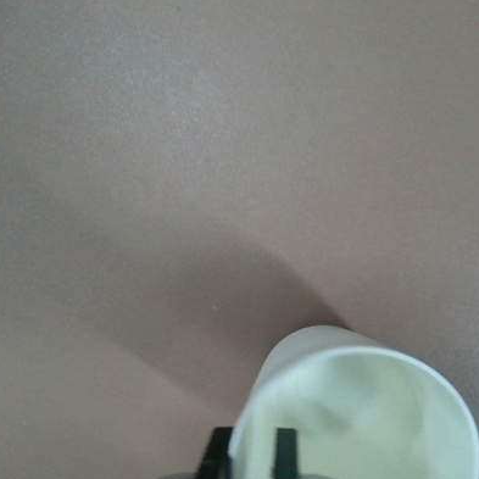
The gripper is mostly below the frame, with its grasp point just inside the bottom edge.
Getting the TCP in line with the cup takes 2.0 inches right and 0.2 inches up.
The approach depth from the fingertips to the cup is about 1.4 inches.
